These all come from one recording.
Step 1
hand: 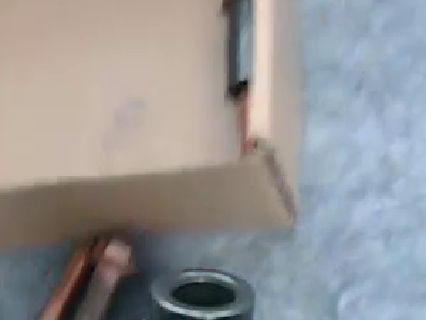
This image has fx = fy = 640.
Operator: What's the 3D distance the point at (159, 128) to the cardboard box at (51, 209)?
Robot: ~5.8cm.
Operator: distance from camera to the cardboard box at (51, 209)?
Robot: ~19.8cm.
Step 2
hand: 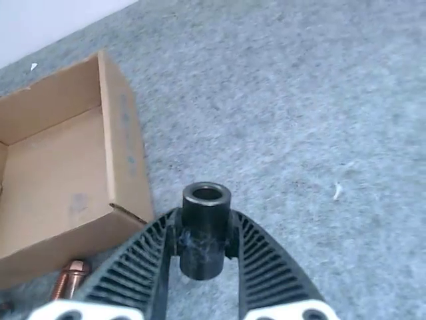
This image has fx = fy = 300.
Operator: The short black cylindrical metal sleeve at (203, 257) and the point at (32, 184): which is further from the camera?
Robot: The point at (32, 184).
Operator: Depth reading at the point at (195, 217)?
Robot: ~10.9cm.
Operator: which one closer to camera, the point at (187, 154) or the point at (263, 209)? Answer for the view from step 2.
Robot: The point at (263, 209).
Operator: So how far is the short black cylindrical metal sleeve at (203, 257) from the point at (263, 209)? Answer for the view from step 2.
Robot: ~9.5cm.
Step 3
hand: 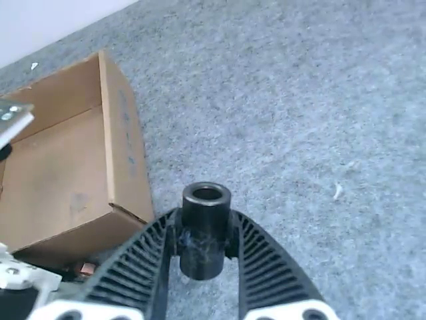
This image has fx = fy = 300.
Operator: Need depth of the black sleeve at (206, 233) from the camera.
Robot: ~11.0cm.
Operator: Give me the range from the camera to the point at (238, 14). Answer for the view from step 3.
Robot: ~30.7cm.
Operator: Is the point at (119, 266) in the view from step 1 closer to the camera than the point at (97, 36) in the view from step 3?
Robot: Yes.
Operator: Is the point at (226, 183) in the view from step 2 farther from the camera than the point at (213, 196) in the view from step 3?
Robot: Yes.
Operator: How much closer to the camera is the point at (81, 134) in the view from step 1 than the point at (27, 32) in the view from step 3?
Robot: 12.7cm.
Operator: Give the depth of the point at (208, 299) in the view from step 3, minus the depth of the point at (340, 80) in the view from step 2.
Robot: -4.7cm.
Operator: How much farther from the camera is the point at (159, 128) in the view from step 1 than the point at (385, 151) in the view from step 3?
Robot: 4.3cm.
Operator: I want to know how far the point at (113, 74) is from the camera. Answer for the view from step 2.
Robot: ~25.5cm.
